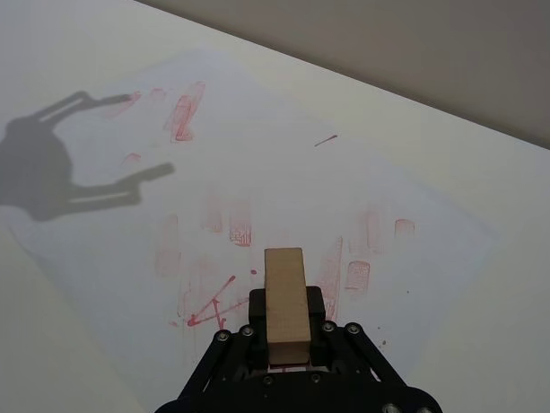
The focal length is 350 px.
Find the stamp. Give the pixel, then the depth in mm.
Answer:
(287,303), 151 mm

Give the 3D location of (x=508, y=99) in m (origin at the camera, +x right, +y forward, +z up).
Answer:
(0.185, 0.275, 0.085)

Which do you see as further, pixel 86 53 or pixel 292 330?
pixel 86 53

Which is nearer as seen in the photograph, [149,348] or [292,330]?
[292,330]

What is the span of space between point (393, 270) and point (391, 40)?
19.2 centimetres

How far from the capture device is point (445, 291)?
19.7cm

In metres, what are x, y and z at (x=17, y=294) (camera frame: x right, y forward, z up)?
(-0.136, 0.186, -0.047)

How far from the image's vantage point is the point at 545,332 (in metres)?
0.19

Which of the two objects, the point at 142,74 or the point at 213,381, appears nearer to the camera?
the point at 213,381

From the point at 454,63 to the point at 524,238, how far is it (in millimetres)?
146

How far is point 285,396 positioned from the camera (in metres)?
0.10

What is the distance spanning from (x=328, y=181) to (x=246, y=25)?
0.639 feet

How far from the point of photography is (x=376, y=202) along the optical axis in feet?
0.73

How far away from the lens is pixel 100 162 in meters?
0.23

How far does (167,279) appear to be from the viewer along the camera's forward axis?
7.61 inches

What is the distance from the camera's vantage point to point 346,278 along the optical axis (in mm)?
198

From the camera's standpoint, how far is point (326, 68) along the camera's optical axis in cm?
32.2

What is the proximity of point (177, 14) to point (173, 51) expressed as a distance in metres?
0.09
